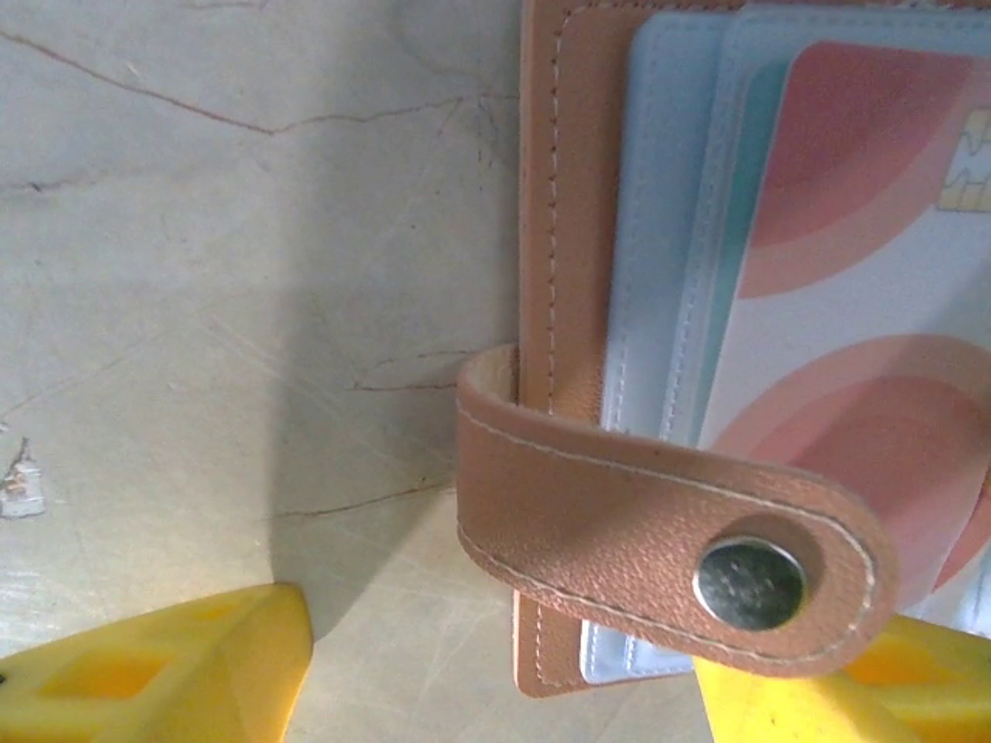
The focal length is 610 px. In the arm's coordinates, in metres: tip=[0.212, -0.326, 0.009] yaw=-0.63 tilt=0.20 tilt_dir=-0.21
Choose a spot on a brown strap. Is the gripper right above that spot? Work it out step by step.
Brown strap: at (593, 519)
Spot straight below the gripper: (490, 597)
Gap right in the image ≈ 0.003 m
Gap up in the image ≈ 0.035 m
Image right, in the arm's axes = (cos(yaw), sin(yaw)) = (cos(-0.63), sin(-0.63)) = (0.808, -0.589)
Image up, in the arm's axes = (-sin(yaw), cos(yaw)) = (0.589, 0.808)
Move = gap right × image right + gap up × image up = 0.003 × (0.808, -0.589) + 0.035 × (0.589, 0.808) = (0.023, 0.027) m
Goal = tip + move = (0.212, -0.326) + (0.023, 0.027) = (0.235, -0.299) m
Length of the move = √(0.023² + 0.027²) = 0.035 m
Lined up (within 0.02 m)? 0.035 ≥ 0.02, so no
